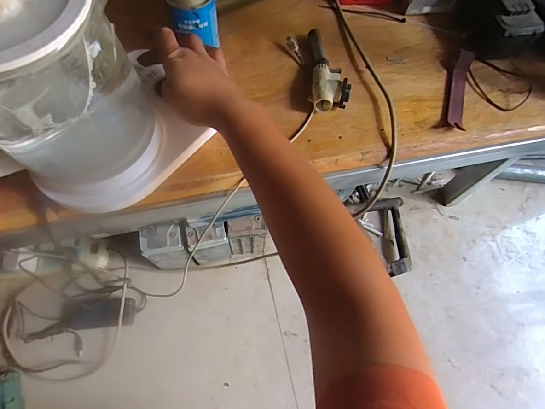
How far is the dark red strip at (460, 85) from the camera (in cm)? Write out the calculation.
Opposite edges: (464, 49), (454, 127)
True span ≈ 11.5 cm
Apparent span = √((464 - 454)² + (127 - 49)²) = 79 px
Focal length ≈ 320 px
Depth = focal length × true span / apparent span = 320 × 11.5 / 79 = 46.6 cm
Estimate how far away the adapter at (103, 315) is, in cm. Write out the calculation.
Opposite edges: (64, 316), (135, 309)
True span ≈ 15.4 cm
Apparent span = √((135 - 64)² + (316 - 309)²) = 71 px
Depth = focal length × true span / apparent span = 320 × 15.4 / 71 = 69.4 cm
